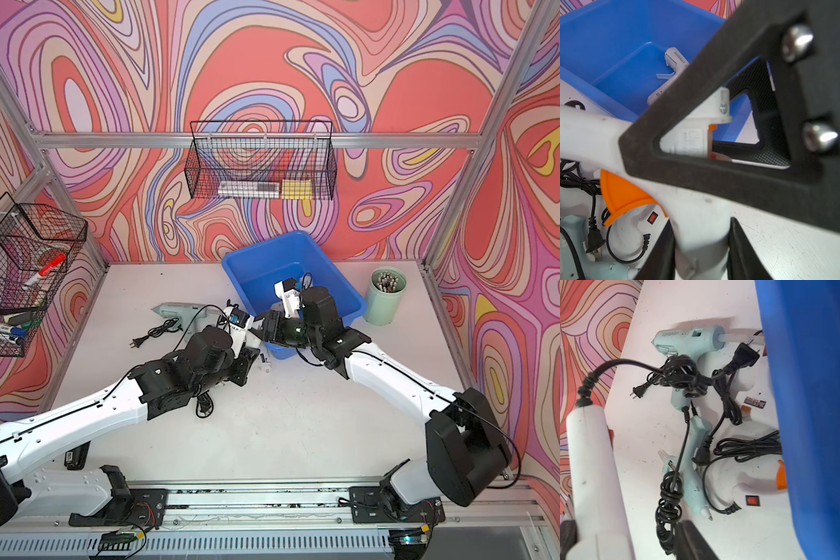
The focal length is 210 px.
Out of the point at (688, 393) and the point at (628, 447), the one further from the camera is the point at (628, 447).
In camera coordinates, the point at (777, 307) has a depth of 8.1 inches.
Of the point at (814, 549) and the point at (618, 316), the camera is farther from the point at (618, 316).
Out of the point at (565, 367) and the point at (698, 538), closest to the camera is the point at (698, 538).
